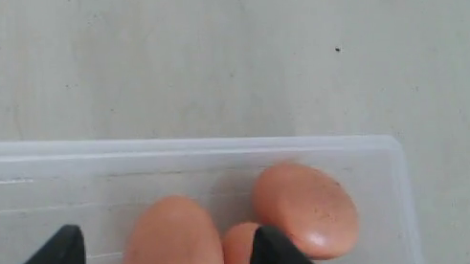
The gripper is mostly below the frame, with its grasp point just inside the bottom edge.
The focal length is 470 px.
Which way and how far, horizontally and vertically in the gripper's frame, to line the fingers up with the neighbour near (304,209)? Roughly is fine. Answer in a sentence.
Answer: Move the gripper 6 centimeters right and 4 centimeters down.
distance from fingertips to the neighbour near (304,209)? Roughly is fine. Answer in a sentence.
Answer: I'd put it at 11 centimeters.
